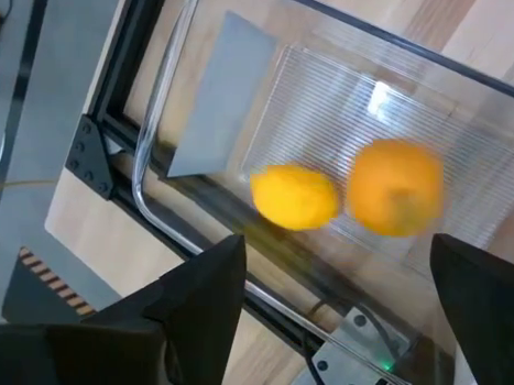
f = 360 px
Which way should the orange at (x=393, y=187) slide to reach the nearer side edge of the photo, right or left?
Right

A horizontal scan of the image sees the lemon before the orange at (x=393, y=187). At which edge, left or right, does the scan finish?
Right

